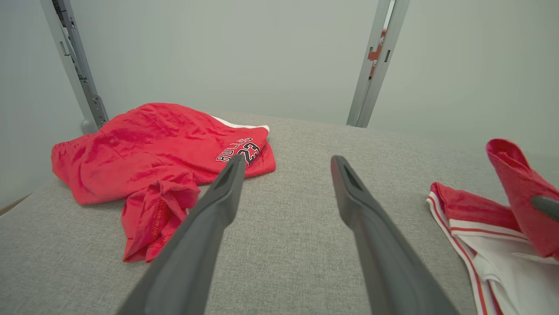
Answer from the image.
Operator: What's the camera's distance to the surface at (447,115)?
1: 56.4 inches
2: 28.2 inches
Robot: 2
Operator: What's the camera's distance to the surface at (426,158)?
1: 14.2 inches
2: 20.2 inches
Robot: 1
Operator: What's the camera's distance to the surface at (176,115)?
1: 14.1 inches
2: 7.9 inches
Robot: 1
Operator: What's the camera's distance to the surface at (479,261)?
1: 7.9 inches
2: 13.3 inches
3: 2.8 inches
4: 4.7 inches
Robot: 1
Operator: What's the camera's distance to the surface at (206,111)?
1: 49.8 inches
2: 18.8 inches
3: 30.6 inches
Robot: 2
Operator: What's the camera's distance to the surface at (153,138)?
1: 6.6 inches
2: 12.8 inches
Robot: 2
